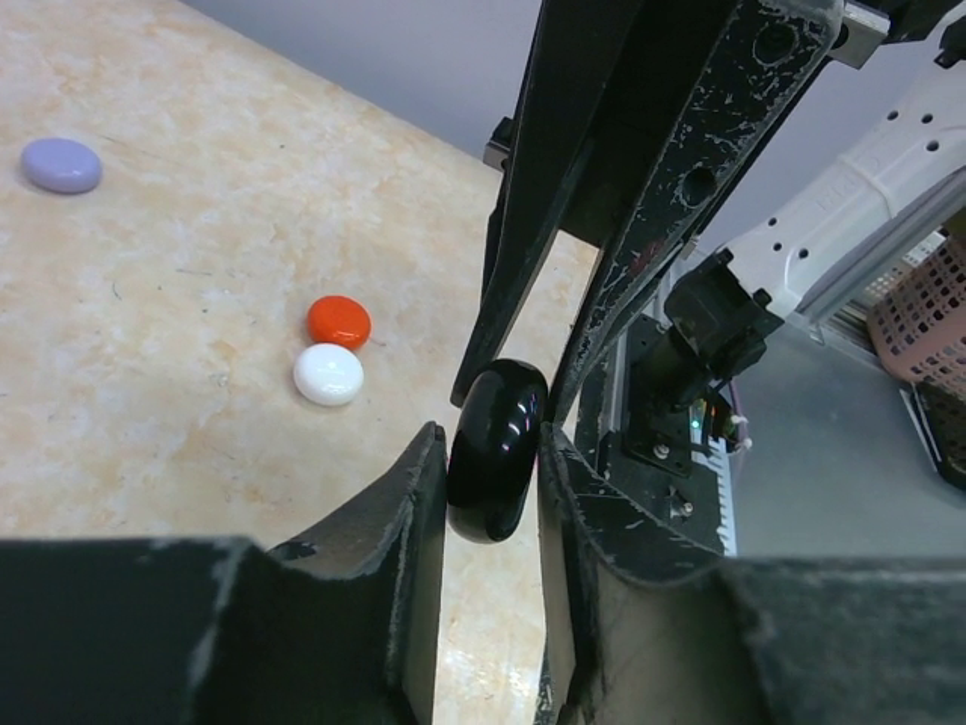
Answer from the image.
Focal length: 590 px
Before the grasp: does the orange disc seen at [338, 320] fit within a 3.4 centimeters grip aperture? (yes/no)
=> No
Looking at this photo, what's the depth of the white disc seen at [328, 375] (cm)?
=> Approximately 41.4 centimeters
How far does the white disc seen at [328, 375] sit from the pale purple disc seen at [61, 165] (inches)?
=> Approximately 10.2 inches
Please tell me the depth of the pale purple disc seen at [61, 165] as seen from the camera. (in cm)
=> Approximately 43.4 centimeters
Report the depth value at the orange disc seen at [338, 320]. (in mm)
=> Approximately 448 millimeters
